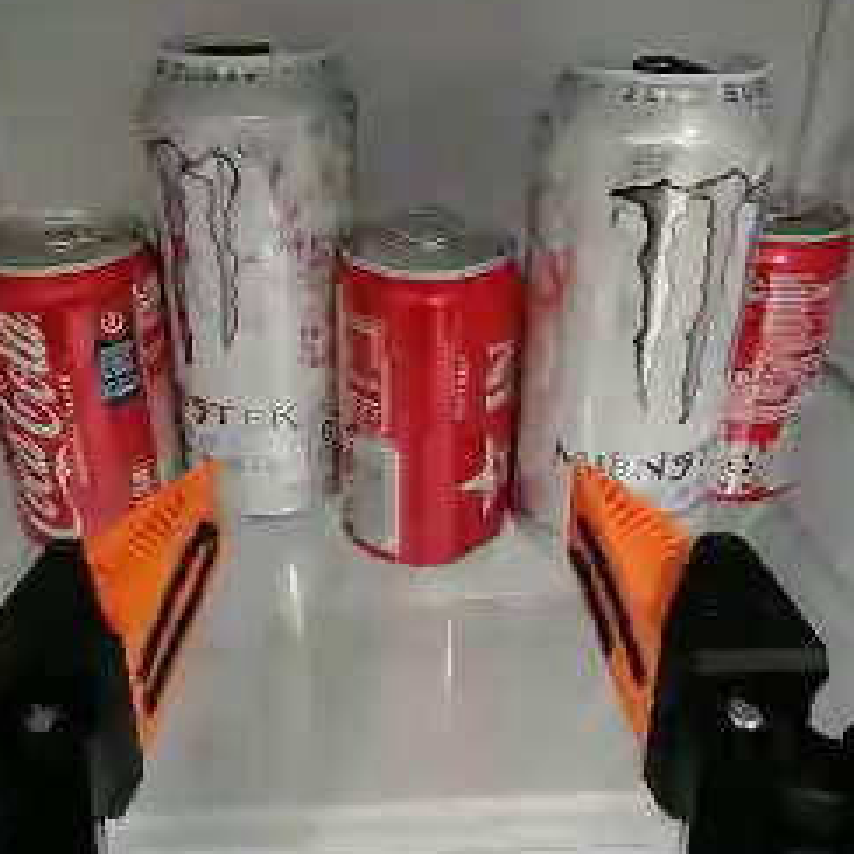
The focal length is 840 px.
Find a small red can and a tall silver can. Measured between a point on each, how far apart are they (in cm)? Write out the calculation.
Small red can: pixel (428, 285), depth ≈ 23.0 cm
Tall silver can: pixel (250, 120), depth ≈ 23.2 cm
Gap across the image ≈ 6.8 cm
Depth gap = 23.2 - 23.0 = 0.2 cm
Distance = √(gap across the image² + depth gap²) = √(6.8² + 0.2²) = 6.8 cm
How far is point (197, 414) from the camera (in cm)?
27.7
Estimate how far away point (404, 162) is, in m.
0.37
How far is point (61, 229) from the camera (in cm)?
26.1
